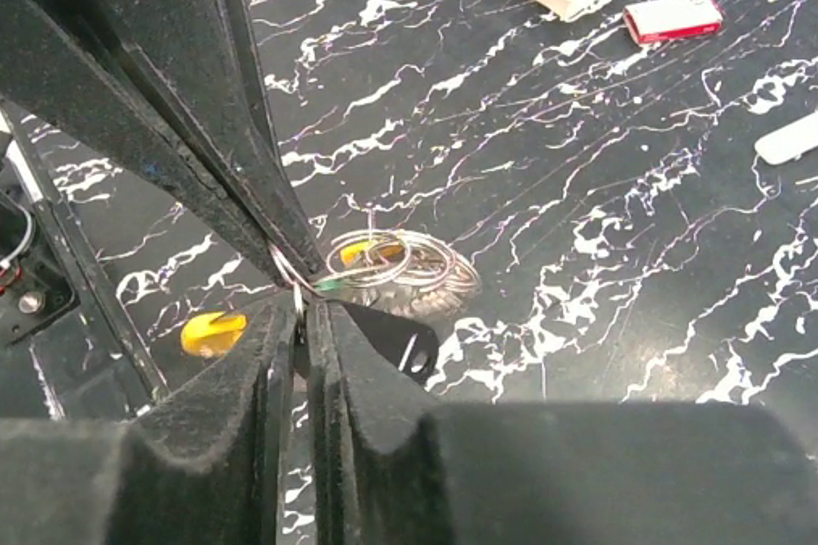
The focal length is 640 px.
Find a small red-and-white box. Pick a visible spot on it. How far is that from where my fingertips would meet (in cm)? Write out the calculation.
Where the fingertips would meet: pixel (281, 305), depth ≈ 14.9 cm
Small red-and-white box: pixel (663, 18), depth ≈ 54.8 cm
Forward = object depth - fingertip depth = 54.8 - 14.9 = 39.9 cm
Right of the fingertips ≈ 31.1 cm
Down from the fingertips ≈ -20.4 cm
Distance = √(forward² + right² + down²) = √(39.9² + 31.1² + (-20.4)²) = 54.5 cm
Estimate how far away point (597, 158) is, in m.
0.504
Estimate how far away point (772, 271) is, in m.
0.436
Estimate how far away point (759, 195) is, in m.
0.465
